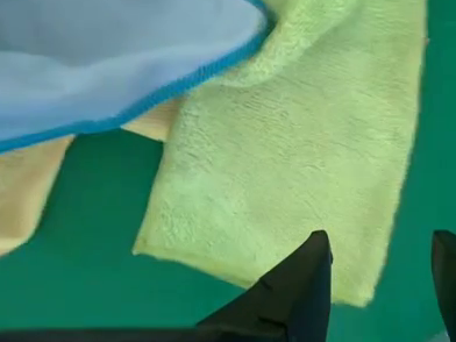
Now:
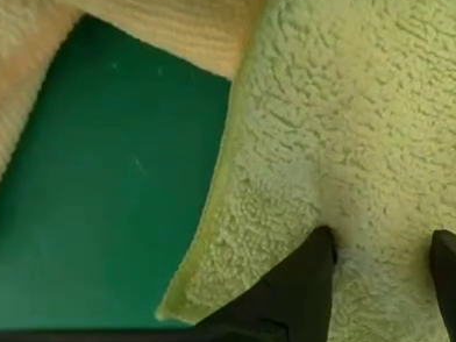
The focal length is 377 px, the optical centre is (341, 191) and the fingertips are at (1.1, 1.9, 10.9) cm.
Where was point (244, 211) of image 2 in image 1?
[171, 200]
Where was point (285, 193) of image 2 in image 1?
[192, 190]
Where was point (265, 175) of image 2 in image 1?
[181, 183]
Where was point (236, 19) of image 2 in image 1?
[165, 112]
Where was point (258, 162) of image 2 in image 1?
[177, 176]
